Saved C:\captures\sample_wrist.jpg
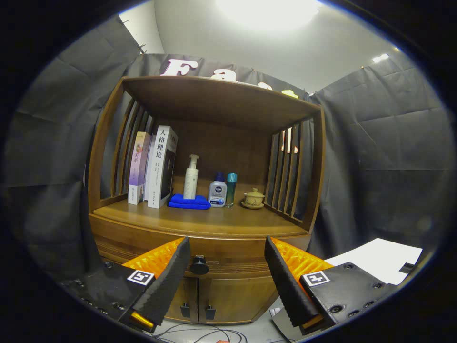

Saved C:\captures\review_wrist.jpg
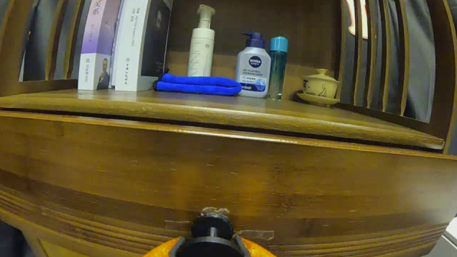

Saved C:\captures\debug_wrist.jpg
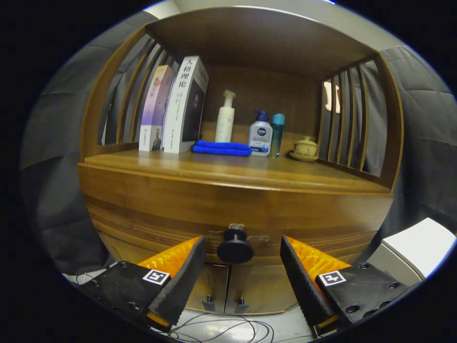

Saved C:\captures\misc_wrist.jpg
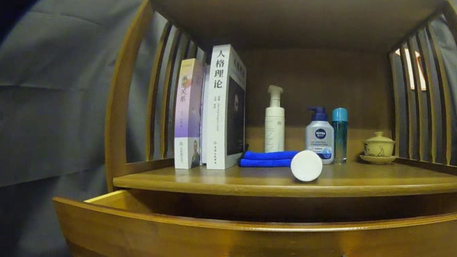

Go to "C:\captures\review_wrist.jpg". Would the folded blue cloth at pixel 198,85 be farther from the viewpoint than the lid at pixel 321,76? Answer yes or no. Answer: No
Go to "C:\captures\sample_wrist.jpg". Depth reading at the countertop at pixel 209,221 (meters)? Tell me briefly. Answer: It's roughly 0.370 m from the lens.
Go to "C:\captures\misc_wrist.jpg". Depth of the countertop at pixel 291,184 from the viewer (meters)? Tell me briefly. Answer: Depth: 0.231 m.
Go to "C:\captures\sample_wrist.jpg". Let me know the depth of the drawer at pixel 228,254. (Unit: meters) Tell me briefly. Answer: The camera is 0.287 m from the drawer at pixel 228,254.
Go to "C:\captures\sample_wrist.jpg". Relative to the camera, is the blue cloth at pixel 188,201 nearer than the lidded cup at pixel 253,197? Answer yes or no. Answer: Yes
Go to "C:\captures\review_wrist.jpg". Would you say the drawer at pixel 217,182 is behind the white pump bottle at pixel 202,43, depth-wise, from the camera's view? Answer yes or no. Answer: No
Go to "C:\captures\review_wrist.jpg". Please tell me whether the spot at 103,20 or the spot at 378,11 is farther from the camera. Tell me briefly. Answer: Farther: the spot at 378,11
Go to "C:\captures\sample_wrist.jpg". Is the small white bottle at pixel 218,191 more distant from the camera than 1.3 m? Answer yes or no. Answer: No
